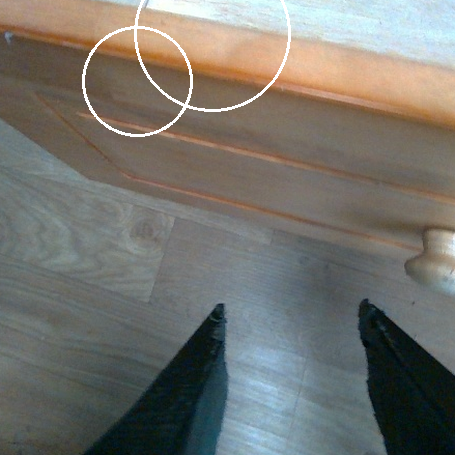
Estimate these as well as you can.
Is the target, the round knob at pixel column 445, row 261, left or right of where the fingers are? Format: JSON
{"result": "right"}
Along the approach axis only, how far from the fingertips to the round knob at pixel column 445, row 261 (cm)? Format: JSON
{"result_cm": 4.0}
